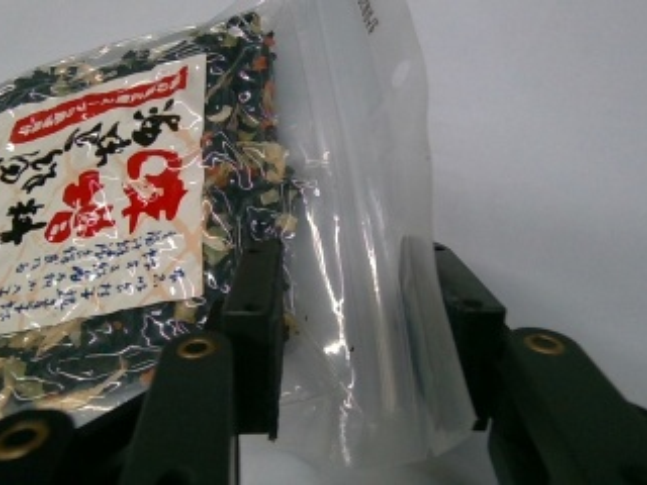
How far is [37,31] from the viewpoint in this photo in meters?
0.247

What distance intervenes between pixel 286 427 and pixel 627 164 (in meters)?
0.115

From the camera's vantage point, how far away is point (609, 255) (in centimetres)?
11.4

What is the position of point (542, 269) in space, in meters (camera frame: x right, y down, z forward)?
(0.057, 0.007, 0.116)

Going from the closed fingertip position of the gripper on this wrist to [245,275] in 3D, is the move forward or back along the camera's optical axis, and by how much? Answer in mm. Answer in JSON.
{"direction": "back", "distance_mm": 32}

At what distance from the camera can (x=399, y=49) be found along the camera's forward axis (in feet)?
0.545

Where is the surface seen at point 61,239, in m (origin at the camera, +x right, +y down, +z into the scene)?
(-0.083, -0.001, 0.135)

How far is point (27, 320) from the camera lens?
0.124m

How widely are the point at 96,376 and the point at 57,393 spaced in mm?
12

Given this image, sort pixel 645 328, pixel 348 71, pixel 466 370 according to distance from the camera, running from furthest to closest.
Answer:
pixel 348 71
pixel 645 328
pixel 466 370

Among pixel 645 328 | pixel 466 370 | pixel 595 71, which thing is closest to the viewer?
pixel 466 370

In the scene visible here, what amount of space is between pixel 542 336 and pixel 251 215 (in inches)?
3.22

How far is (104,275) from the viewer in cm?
12.5

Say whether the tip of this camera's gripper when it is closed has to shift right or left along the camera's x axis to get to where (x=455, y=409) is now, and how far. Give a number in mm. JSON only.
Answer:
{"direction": "right", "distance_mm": 18}

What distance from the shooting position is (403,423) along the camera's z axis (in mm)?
81

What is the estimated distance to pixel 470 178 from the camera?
13.4cm

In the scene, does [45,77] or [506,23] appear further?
[45,77]

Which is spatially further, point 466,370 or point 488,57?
point 488,57

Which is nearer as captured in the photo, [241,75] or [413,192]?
[413,192]

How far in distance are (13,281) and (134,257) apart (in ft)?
0.142

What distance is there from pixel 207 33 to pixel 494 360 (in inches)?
6.39

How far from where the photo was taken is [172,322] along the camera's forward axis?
0.115 m

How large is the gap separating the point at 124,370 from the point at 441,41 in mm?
153

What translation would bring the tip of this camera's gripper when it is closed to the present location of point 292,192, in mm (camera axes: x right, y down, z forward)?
(-13, -21, 15)

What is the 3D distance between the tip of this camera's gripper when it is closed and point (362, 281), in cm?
2.0

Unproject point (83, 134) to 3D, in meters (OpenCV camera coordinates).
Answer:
(-0.088, -0.040, 0.157)

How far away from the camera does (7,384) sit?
0.384 feet
